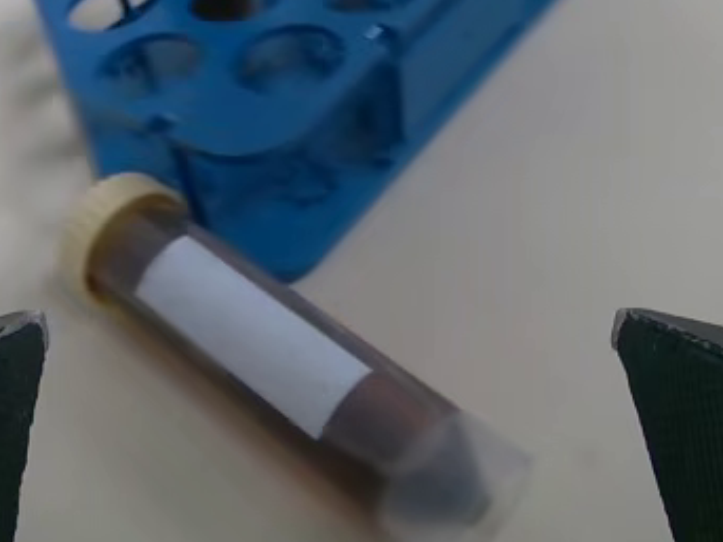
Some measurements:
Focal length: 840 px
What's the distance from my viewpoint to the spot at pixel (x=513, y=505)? 16.6 centimeters
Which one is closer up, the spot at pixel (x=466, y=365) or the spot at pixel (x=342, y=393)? The spot at pixel (x=342, y=393)
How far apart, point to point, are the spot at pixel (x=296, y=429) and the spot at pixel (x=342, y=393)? 1.2 centimeters
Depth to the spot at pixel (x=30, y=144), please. 26.1 centimeters
